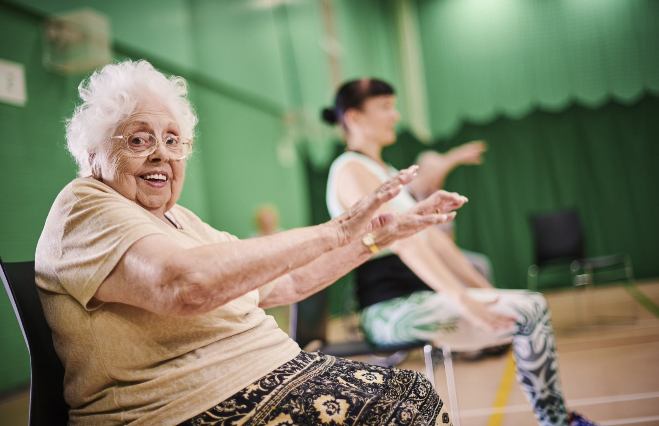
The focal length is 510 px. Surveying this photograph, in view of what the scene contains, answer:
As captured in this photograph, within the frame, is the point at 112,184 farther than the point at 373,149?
No

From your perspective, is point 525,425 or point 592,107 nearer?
point 525,425

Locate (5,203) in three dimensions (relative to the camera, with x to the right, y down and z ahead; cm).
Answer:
(-186, -5, 291)

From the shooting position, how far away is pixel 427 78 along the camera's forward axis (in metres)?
6.38

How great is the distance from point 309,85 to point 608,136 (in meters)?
3.79

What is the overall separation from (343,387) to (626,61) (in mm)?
5901

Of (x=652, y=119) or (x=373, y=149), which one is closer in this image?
(x=373, y=149)

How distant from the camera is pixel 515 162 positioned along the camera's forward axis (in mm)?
6703

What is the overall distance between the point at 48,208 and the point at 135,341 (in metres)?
2.72

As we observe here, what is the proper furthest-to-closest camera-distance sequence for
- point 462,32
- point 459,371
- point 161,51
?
point 462,32
point 161,51
point 459,371

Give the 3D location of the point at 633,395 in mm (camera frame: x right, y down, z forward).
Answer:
(1389, 833, 2320)

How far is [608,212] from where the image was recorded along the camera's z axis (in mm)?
6383

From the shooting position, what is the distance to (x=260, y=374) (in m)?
1.06

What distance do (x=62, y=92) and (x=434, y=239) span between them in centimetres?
262

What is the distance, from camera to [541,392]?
1612 millimetres

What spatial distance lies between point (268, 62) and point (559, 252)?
3771 mm

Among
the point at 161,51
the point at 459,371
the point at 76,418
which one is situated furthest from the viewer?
the point at 161,51

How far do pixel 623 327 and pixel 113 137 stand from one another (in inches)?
161

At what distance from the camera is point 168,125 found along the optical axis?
1200mm

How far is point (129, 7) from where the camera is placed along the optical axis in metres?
4.15

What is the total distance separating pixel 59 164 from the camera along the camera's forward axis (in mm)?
3250

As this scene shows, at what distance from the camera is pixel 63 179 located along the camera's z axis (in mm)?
3322

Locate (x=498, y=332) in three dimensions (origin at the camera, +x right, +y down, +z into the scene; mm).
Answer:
(572, 405, 1718)
